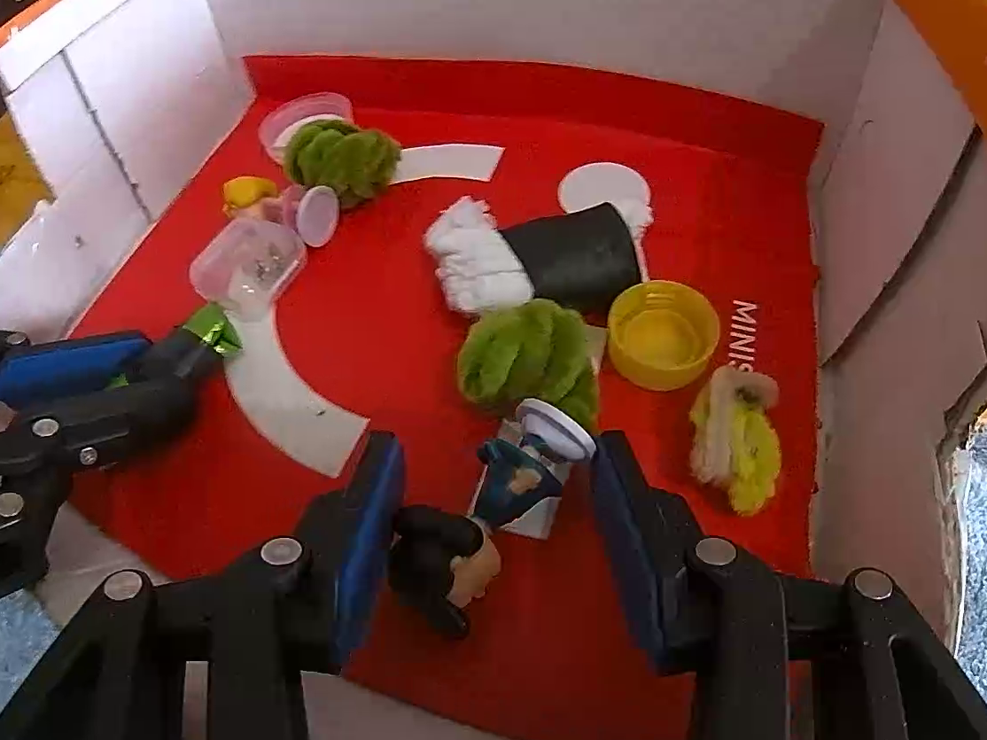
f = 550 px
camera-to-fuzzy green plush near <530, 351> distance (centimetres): 12
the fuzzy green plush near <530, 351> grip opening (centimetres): 3
